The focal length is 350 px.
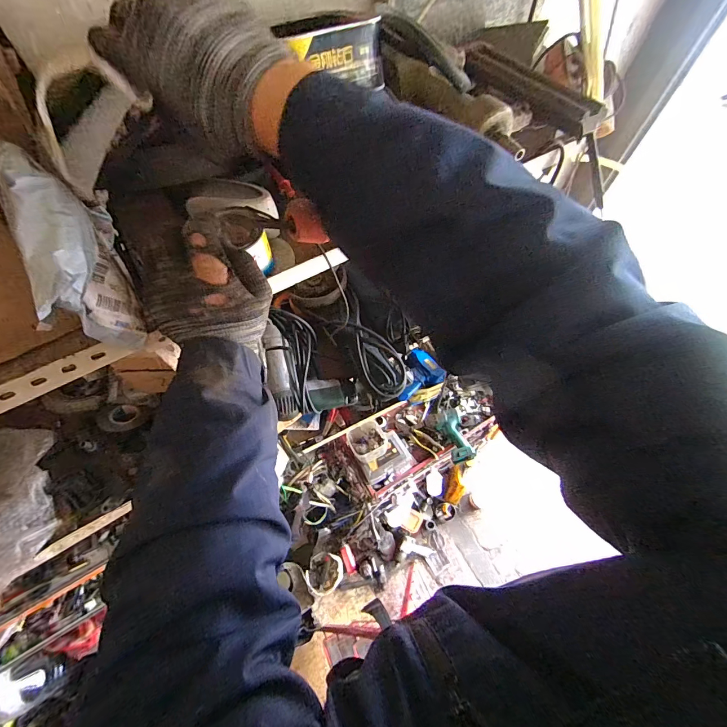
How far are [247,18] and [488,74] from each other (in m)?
0.325

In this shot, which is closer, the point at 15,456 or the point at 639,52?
the point at 15,456

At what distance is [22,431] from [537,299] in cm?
75.8

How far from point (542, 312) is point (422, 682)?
0.752 feet

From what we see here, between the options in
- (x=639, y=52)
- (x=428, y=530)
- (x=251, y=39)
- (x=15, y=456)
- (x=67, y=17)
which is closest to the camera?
(x=251, y=39)

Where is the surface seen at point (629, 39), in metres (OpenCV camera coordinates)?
(0.508, -0.619, 0.678)

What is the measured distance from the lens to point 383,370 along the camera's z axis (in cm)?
58.2

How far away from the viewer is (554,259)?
0.199 metres

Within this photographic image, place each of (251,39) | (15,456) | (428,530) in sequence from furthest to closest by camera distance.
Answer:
(428,530)
(15,456)
(251,39)

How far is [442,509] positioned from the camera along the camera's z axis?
88.05 inches

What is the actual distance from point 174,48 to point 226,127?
1.70 inches

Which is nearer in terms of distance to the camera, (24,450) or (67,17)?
(67,17)

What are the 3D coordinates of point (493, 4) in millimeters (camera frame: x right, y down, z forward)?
(172, -475, 469)

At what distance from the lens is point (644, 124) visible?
0.770 m

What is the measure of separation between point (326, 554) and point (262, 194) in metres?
2.053

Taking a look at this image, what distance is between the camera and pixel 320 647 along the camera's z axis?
6.270ft

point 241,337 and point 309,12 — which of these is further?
point 309,12

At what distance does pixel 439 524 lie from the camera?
2.233 m

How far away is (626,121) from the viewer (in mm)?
793

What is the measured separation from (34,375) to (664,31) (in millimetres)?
1122

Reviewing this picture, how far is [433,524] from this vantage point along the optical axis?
7.282 feet

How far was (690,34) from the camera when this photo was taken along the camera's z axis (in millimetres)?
638

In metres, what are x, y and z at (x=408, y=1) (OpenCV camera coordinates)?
(0.052, -0.421, 0.413)
